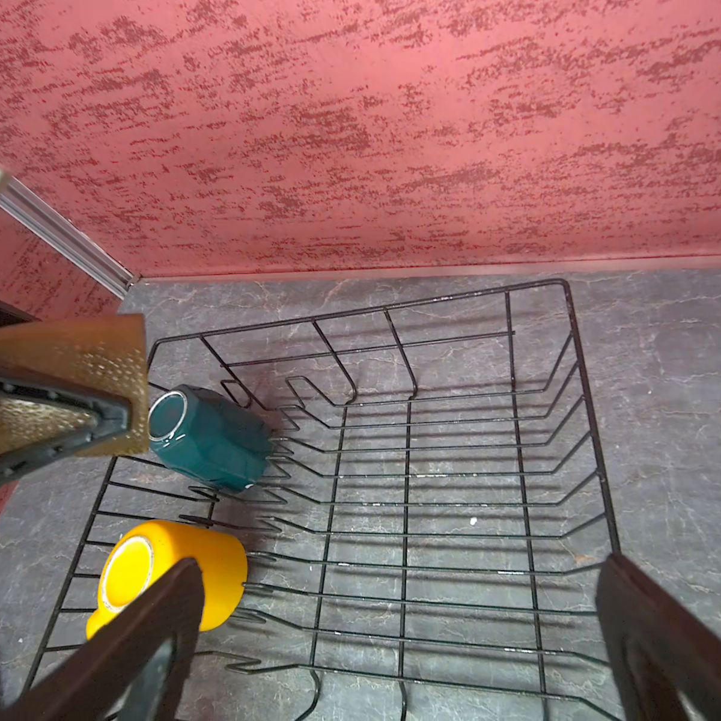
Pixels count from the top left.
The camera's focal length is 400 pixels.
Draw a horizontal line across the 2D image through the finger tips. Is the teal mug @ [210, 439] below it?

No.

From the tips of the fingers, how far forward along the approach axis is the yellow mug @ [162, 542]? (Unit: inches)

About 6.6 in along the axis.

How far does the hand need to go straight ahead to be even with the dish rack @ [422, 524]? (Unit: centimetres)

22.6 cm from the fingertips.

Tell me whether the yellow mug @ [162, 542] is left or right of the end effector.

I'm going with left.

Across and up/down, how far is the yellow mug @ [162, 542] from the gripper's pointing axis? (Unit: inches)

The gripper should go 7.5 in left and 7.5 in down.

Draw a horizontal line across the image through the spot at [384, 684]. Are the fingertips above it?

Yes.

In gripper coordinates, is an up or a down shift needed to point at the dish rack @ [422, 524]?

In the tool frame, pointing straight at the dish rack @ [422, 524] requires the gripper to move down.

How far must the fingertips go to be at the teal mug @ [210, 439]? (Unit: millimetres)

Something like 333 mm.

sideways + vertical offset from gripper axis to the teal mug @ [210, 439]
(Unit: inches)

The alignment correction needed for the teal mug @ [210, 439] in the gripper's frame is 6.9 in left and 5.9 in down.

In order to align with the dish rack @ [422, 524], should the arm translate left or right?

I'm going with right.

